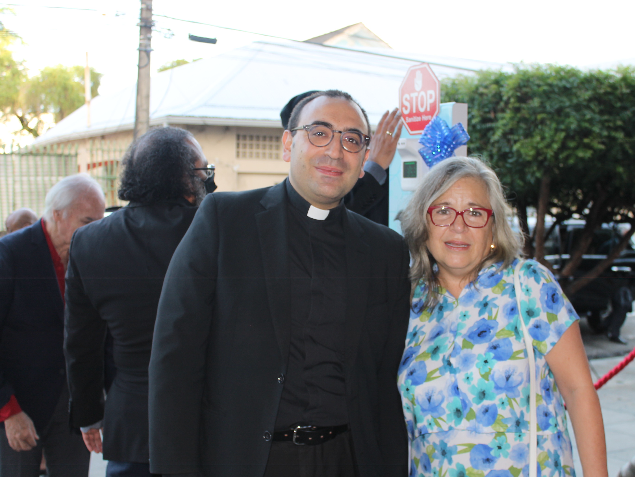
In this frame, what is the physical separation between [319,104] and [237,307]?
802 mm

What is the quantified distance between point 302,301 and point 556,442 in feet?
3.31

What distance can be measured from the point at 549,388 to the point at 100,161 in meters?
10.3

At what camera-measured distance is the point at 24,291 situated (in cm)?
279

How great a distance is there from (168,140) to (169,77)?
1263 centimetres

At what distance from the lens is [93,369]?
2.54 metres

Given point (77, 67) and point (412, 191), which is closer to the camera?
point (412, 191)

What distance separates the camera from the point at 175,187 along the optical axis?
2.44 metres

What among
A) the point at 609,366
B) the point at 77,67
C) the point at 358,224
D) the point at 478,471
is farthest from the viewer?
the point at 77,67

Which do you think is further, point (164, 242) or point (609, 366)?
point (609, 366)

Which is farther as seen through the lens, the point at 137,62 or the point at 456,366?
the point at 137,62

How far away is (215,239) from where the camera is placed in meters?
1.91

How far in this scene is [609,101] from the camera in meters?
7.35

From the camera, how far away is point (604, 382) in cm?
412

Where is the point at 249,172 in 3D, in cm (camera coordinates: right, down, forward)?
(-154, -149, 1268)

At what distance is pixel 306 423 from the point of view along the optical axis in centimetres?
188

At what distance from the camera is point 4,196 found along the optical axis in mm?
7103

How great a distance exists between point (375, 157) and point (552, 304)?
1562 mm

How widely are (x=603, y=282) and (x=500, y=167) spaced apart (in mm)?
3223

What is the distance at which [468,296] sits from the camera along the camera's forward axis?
210 centimetres

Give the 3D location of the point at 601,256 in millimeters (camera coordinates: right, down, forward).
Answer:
(5092, 326, 9888)

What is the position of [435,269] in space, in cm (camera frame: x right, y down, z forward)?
(49, 13, 229)

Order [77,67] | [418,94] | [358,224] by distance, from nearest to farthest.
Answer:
[358,224] → [418,94] → [77,67]
